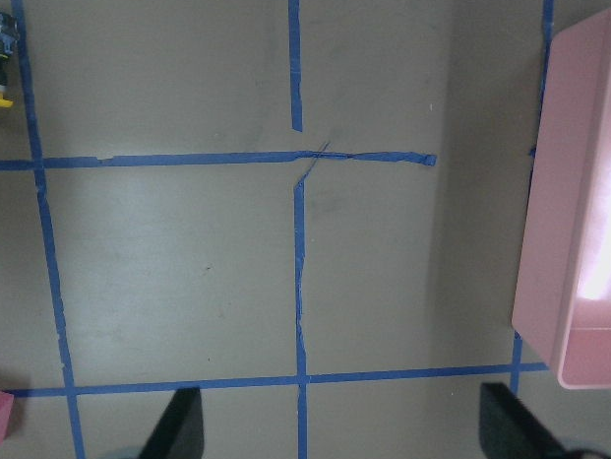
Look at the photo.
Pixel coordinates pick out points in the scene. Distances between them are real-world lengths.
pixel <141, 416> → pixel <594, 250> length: 51.3 cm
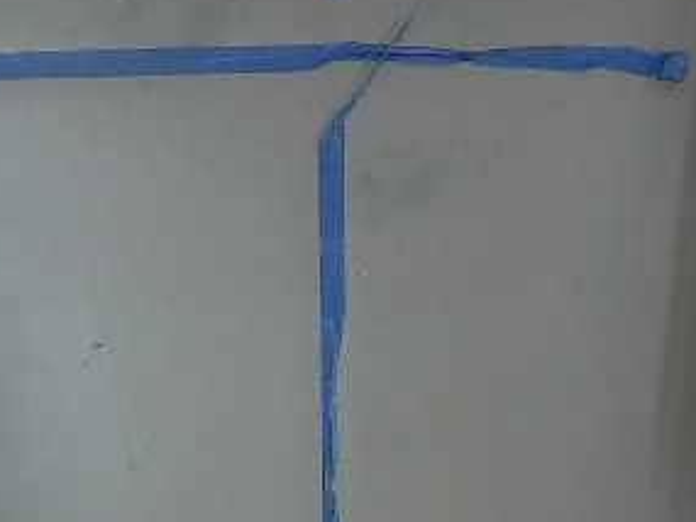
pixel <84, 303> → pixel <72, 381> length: 3.3 cm
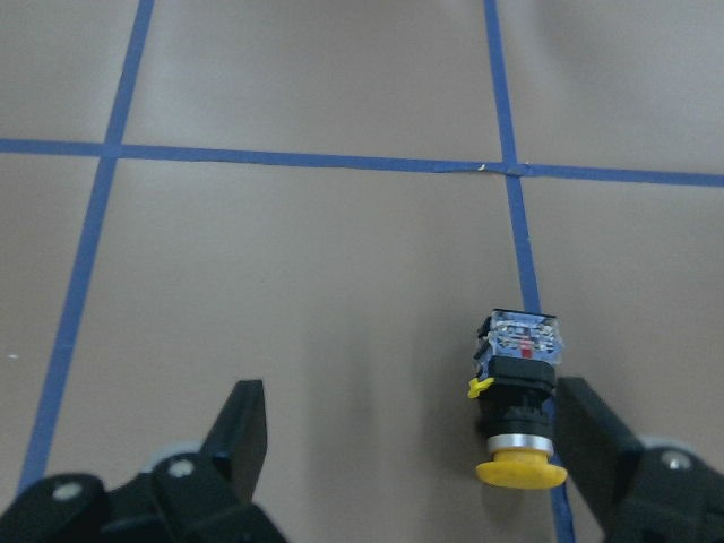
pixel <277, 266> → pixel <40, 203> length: 13.4 cm
